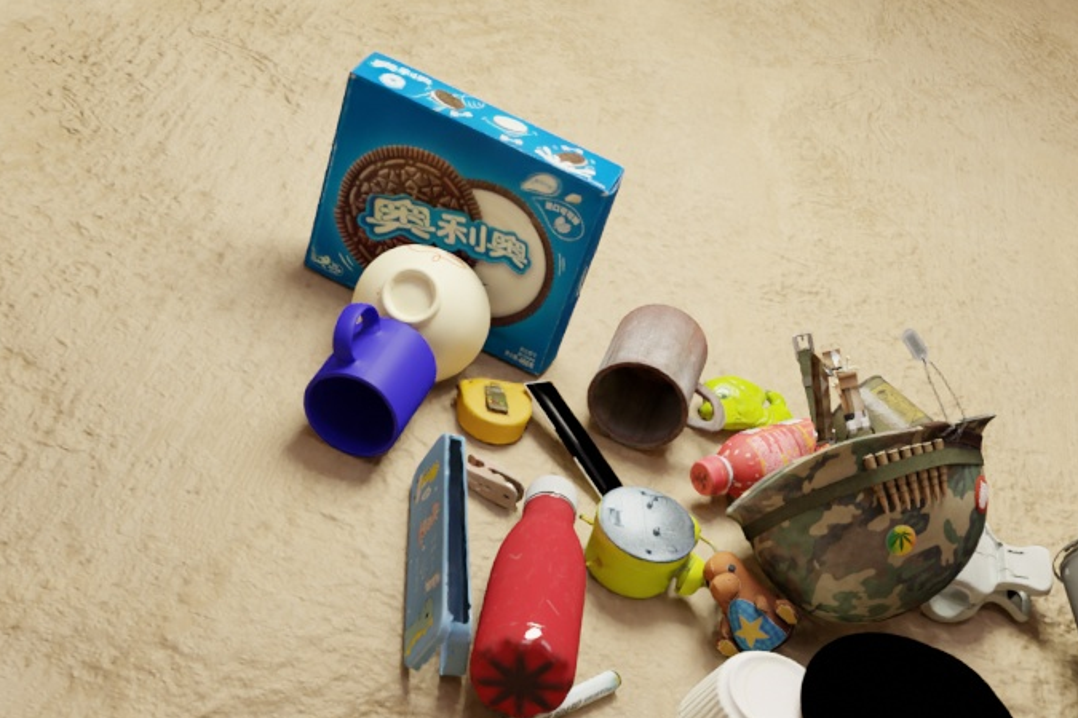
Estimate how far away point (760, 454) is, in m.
1.252
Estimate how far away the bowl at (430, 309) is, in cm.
121.1
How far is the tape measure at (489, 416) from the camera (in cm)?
123.6
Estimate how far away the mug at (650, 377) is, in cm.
129.6
